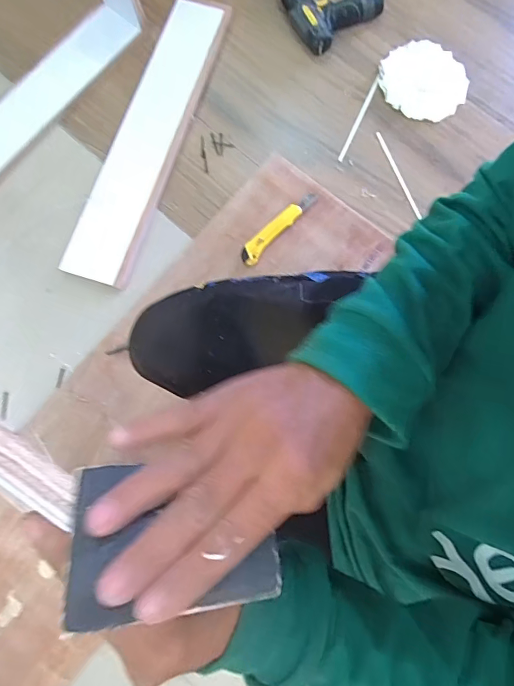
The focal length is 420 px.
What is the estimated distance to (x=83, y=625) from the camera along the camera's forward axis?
0.200 meters

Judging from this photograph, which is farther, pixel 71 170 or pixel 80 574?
pixel 71 170

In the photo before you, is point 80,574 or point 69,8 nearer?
point 80,574

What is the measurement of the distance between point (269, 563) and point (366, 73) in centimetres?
92.4

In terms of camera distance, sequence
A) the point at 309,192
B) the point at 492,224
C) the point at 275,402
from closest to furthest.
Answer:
the point at 275,402, the point at 492,224, the point at 309,192

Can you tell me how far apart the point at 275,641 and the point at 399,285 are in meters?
0.224

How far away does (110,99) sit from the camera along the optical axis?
2.789 feet

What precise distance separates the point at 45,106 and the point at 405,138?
71.9cm

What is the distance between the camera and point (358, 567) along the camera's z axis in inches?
17.72

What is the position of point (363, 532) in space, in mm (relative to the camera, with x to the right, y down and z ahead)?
(106, 183, 434)

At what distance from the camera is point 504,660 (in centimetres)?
26.9

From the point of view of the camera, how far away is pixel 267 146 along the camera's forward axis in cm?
81.8

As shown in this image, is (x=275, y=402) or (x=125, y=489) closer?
(x=125, y=489)

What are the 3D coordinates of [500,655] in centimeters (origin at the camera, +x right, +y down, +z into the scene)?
(15.0, 18.8, 27.1)

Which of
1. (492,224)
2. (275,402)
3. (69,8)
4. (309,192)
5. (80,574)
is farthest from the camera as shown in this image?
(69,8)

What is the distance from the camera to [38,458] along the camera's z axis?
0.755ft

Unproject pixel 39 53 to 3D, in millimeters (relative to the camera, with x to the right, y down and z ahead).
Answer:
(-470, -632, 890)

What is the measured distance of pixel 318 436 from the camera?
0.795ft

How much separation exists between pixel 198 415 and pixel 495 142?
34.56 inches

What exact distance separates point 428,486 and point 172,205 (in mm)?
672

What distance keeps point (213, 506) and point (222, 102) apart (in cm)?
83.4

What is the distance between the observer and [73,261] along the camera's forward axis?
0.801 meters

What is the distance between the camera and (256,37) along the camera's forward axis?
830 mm
